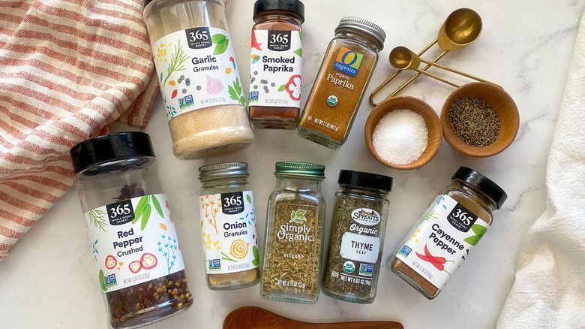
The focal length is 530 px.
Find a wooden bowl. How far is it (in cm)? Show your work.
Position in the image: (413, 107)
Opposite edges: (370, 113), (441, 142)
Size in pixels = √((441 − 370)² + (142 − 113)²) = 77 px
True size ≈ 6.3 cm
Depth = focal length × true size / size in pixels = 530 × 6.3 / 77 = 43.4 cm
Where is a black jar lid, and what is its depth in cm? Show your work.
Position in the image: (110, 149)
Opposite edges: (71, 157), (150, 141)
Size in pixels = √((150 − 71)² + (157 − 141)²) = 81 px
True size ≈ 6.0 cm
Depth = focal length × true size / size in pixels = 530 × 6.0 / 81 = 39.3 cm
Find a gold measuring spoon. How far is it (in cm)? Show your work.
Position in the image: (446, 40)
Opposite edges: (371, 103), (478, 14)
Size in pixels = √((478 − 371)² + (103 − 14)²) = 139 px
True size ≈ 12.1 cm
Depth = focal length × true size / size in pixels = 530 × 12.1 / 139 = 46.1 cm
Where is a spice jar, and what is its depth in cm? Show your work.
Position in the image: (293, 235)
Opposite edges: (289, 301), (301, 163)
Size in pixels = √((301 − 289)² + (301 − 163)²) = 139 px
True size ≈ 10.9 cm
Depth = focal length × true size / size in pixels = 530 × 10.9 / 139 = 41.6 cm
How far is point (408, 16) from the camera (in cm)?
47.1
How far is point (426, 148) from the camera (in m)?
0.440
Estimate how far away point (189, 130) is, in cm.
41.3
